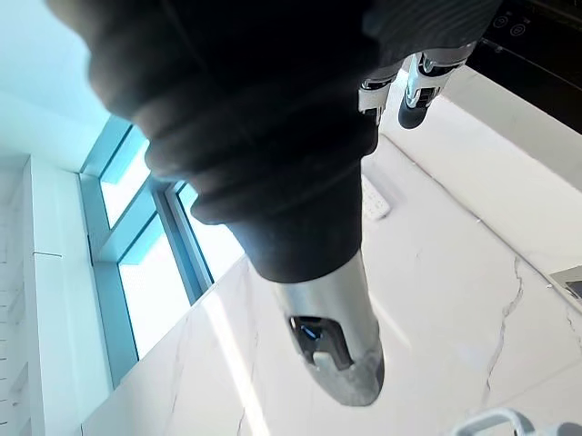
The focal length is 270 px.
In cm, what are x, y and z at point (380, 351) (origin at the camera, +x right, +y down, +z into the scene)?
(2.8, 3.6, 8.1)

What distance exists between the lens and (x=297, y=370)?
0.77 m

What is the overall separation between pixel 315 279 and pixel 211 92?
46 millimetres

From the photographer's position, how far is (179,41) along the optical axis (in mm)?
45

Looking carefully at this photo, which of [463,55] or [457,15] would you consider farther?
[463,55]

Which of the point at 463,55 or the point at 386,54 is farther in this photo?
the point at 463,55

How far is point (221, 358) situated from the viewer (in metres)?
0.95

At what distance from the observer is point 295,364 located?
2.547 feet

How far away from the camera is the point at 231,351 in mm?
936

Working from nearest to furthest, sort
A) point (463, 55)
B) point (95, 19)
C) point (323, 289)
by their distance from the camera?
point (95, 19), point (323, 289), point (463, 55)

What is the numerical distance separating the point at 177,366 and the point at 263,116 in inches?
49.13

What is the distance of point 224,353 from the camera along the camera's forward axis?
0.95 metres

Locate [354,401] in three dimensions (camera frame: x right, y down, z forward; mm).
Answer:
(21, 53, 84)

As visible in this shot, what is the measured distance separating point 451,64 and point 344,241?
10.7 cm

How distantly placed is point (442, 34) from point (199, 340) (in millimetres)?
1141

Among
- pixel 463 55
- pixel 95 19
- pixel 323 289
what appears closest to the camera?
pixel 95 19

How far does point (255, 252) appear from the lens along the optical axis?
0.221 ft

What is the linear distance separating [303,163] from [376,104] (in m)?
0.12

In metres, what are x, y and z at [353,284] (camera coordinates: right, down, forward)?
(0.017, 0.014, 0.070)

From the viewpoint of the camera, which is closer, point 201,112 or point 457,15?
point 201,112

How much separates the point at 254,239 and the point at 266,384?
887 millimetres

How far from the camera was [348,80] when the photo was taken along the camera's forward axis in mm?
54

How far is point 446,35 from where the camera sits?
8.3 centimetres
